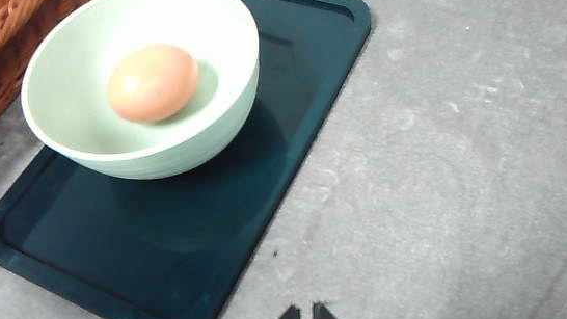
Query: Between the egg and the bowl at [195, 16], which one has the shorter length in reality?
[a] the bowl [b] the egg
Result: b
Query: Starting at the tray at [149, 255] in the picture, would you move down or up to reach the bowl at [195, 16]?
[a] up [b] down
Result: a
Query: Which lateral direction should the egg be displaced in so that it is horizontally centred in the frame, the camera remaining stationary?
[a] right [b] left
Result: a
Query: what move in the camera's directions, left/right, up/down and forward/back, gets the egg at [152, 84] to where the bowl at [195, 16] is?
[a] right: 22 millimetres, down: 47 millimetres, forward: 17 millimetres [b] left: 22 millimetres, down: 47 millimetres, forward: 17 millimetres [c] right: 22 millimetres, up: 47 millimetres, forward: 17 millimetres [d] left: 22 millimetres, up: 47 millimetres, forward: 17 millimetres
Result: c
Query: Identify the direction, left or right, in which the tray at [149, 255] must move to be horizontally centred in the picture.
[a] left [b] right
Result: b
